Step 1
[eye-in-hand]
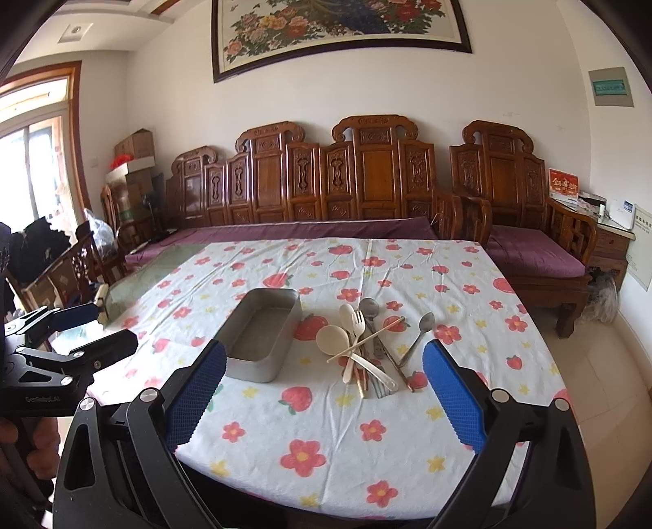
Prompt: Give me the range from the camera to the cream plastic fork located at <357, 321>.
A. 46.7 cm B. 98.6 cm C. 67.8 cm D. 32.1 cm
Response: A

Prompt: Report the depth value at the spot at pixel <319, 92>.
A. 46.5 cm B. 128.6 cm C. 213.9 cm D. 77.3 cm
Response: B

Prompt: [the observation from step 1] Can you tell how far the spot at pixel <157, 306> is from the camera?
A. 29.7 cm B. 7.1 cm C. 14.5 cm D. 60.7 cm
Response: D

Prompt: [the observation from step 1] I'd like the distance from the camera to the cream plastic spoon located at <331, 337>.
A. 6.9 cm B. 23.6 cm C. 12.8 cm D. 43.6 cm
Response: D

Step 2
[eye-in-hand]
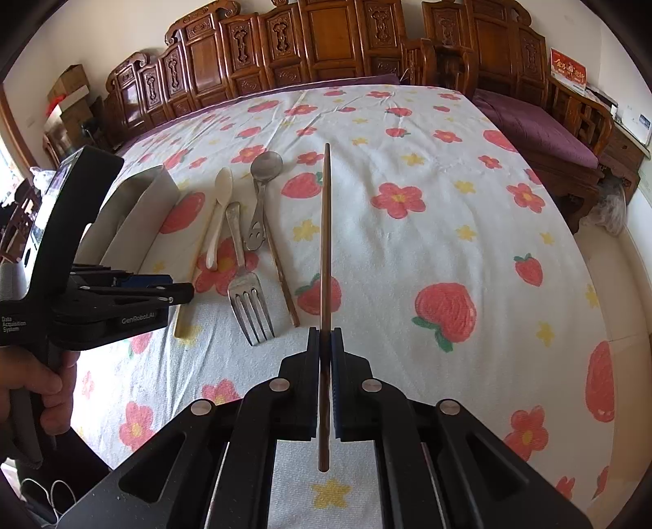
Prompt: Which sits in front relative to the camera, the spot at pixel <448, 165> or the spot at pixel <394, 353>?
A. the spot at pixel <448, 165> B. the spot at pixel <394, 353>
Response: B

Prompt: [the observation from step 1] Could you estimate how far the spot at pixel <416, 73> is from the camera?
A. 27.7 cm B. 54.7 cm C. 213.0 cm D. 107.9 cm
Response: D

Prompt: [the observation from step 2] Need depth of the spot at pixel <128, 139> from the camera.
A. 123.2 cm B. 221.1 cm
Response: A

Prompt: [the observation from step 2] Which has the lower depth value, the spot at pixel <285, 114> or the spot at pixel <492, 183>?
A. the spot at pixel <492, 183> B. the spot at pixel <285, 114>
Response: A

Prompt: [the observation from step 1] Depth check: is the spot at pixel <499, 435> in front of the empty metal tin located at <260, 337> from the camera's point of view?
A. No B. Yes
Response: B

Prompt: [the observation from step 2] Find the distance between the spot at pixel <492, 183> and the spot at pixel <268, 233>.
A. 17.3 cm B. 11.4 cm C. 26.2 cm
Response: C

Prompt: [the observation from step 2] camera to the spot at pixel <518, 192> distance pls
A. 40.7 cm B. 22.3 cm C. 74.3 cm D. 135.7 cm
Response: B

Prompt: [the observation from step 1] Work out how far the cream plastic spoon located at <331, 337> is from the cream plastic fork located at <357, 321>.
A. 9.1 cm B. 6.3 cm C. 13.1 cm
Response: B

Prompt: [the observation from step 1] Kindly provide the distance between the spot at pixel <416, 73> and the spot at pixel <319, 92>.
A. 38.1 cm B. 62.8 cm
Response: B

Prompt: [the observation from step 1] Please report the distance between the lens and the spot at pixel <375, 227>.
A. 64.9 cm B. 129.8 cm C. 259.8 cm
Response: B

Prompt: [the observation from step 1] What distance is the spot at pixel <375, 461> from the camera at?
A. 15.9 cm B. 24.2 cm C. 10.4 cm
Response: B

